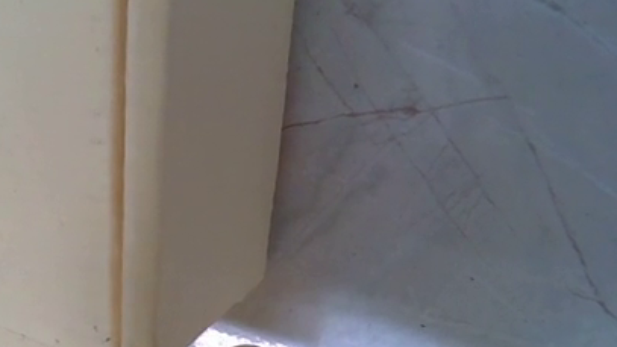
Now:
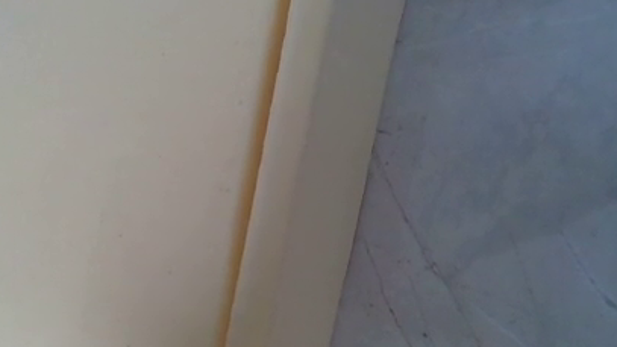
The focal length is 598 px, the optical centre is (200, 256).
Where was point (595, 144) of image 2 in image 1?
out of view
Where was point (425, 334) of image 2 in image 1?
[354, 88]
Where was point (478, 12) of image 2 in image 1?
out of view
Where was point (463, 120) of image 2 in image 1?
out of view
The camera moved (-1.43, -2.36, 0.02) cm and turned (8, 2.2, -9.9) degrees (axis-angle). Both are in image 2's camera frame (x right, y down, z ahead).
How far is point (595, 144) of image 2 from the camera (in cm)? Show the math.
Same point in image 1: out of view, so can't triangulate
Depth ≈ 9.0 cm
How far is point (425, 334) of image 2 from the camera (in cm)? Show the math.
Same point in image 1: (354, 88)
Lens distortion: small
Corrected for the turn = (354, 88) rotated by (-8, -2.2, 9.9) degrees = (345, 202)
Parallax in y = 202 - 334 = -132 px
Pixels from centre = 202 - 256 = -54 px
Depth = (focal length · move down - pixels from centre · move ahead) / parallax = (598 · (-2.36) - (-54) · 0.02) / (-132) = (-1411.28 - (-1.08)) / (-132) = -1410.2 / (-132) = 10.7 cm
